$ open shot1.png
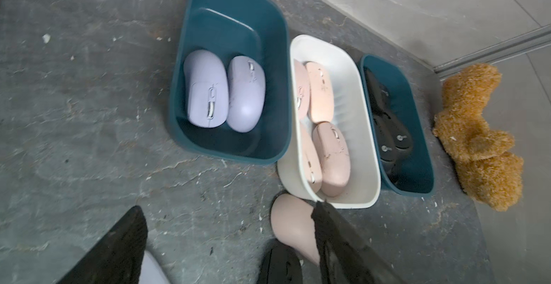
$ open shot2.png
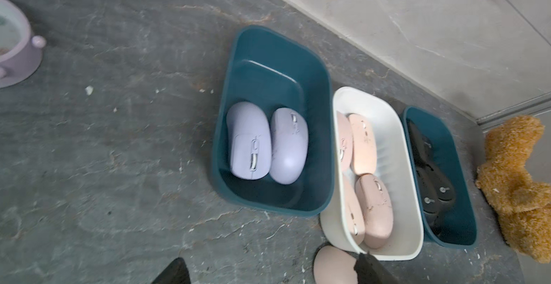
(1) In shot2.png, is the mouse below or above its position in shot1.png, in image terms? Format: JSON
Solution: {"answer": "below"}
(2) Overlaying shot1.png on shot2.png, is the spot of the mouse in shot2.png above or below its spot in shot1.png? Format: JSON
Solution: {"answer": "below"}
